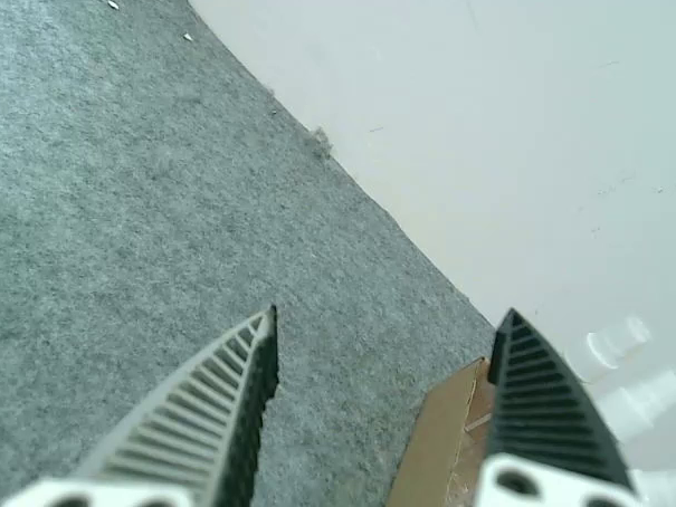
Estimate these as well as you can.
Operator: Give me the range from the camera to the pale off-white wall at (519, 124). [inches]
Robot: approx. 16.7in
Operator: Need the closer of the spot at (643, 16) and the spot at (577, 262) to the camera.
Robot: the spot at (643, 16)
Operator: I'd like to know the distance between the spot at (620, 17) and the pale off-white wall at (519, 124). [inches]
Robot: approx. 4.0in
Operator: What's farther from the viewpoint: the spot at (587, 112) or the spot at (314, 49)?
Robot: the spot at (314, 49)
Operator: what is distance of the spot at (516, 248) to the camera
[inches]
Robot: approx. 18.1in
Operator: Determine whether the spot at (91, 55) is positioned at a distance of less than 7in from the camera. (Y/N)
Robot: N
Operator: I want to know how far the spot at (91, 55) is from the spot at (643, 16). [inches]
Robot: approx. 15.5in
